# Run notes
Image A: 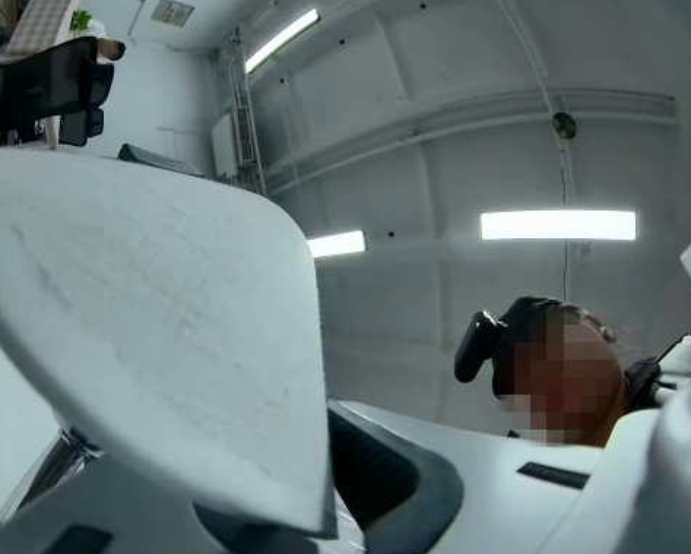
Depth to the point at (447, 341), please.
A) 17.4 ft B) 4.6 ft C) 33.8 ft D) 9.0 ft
D)
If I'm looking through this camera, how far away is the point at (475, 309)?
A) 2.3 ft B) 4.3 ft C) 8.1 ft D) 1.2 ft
C)
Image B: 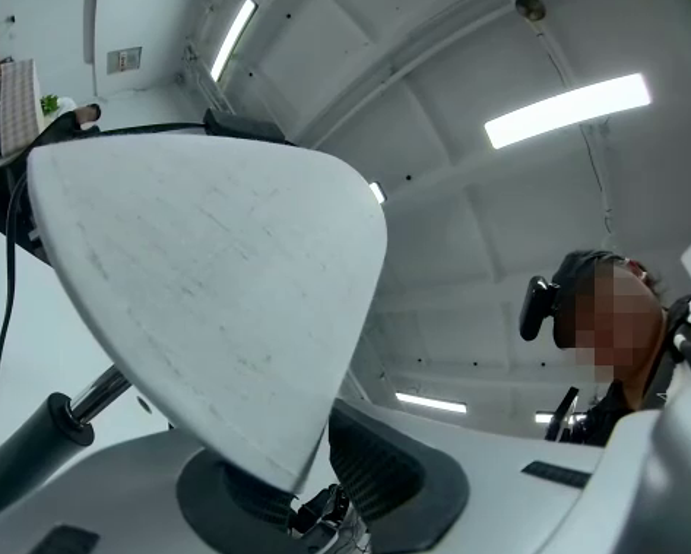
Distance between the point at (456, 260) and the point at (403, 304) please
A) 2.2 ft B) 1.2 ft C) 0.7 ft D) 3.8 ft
D)
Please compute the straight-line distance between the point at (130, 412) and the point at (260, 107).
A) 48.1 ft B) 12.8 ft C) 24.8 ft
B)
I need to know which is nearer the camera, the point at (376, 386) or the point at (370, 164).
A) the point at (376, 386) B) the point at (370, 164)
B)
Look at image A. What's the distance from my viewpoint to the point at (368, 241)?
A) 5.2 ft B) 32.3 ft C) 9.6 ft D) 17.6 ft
C)
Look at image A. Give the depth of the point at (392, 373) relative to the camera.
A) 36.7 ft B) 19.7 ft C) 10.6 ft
C)
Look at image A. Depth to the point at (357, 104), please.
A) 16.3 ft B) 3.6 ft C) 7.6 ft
C)
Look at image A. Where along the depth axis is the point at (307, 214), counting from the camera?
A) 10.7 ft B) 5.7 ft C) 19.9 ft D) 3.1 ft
A)
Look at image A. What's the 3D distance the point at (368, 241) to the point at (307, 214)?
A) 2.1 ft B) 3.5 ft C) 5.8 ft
B)
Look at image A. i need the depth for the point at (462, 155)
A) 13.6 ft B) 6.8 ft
B)
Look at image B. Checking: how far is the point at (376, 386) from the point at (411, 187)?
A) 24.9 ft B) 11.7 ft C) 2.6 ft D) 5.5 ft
B)
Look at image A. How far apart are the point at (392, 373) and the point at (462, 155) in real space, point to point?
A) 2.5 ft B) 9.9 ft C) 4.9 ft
B)
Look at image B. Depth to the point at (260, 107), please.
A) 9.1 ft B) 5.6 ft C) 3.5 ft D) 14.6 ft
A)
